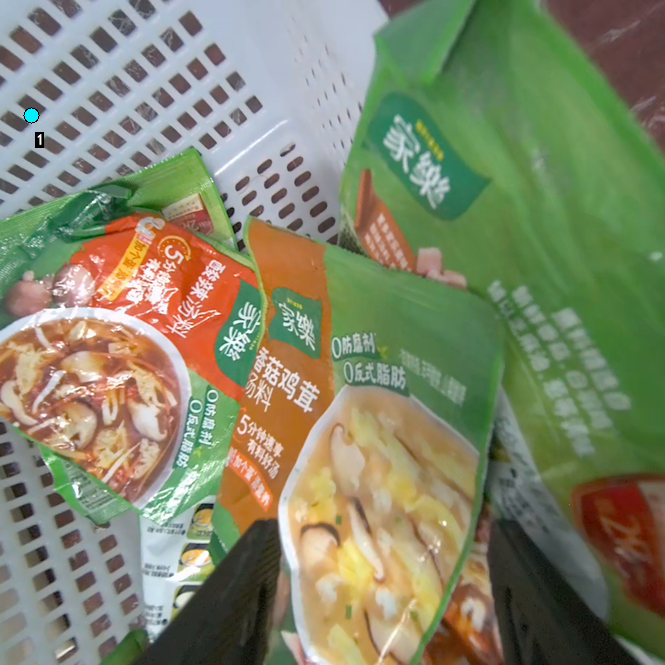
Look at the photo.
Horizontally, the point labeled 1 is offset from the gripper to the left.
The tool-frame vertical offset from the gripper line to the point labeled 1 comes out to 3.6in up.
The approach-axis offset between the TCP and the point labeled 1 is 4.5in.
